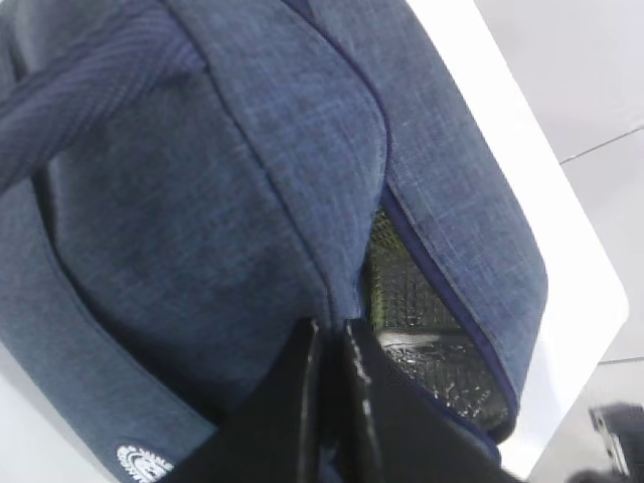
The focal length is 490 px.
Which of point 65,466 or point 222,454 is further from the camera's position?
point 65,466

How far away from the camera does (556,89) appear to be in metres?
0.788

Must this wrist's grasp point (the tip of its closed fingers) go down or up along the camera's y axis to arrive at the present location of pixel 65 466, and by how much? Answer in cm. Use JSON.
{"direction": "down", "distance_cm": 8.2}

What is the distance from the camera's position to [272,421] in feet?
0.248

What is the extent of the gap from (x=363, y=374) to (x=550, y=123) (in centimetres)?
86.9

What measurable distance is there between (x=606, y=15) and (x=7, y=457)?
826 millimetres

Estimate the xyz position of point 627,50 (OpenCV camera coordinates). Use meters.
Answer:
(0.447, -0.255, 0.732)

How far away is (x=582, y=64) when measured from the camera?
2.465 feet

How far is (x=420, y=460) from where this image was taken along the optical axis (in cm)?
6.5

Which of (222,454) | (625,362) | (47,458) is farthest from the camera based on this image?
(625,362)

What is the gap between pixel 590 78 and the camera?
768 mm

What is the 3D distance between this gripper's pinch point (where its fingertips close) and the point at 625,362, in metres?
1.084

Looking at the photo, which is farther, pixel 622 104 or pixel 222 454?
pixel 622 104

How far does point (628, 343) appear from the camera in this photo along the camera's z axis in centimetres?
98.6

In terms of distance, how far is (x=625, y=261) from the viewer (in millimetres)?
882

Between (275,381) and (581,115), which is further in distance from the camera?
(581,115)

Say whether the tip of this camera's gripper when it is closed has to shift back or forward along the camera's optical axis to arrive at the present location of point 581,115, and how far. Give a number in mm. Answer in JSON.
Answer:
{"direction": "forward", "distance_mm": 700}

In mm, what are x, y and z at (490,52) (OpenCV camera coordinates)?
(194, -199, 576)

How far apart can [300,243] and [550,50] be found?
2.500ft

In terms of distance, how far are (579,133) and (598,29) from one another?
0.190 meters

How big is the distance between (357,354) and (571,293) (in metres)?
0.529

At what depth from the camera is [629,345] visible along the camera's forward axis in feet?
3.234

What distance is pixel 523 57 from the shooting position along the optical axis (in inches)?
29.29

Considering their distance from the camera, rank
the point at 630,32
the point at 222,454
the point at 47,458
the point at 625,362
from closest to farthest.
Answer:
the point at 222,454 → the point at 47,458 → the point at 630,32 → the point at 625,362

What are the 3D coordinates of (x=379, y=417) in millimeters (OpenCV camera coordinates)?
(9, 30, 77)

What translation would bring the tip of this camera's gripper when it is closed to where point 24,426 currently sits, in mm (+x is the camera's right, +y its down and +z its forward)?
(-146, 62, 120)
